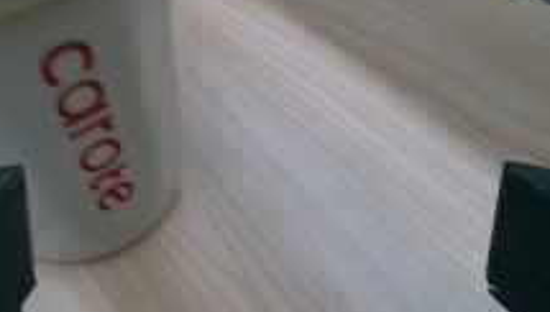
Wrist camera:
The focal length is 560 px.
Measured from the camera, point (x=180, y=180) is 0.197 meters away.
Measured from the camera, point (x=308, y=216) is 0.192 meters away.
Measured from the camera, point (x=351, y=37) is 0.246 meters away.
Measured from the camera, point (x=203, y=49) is 0.240 meters away.
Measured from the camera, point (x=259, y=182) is 0.199 meters away.
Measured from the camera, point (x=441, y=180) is 0.202 meters away.
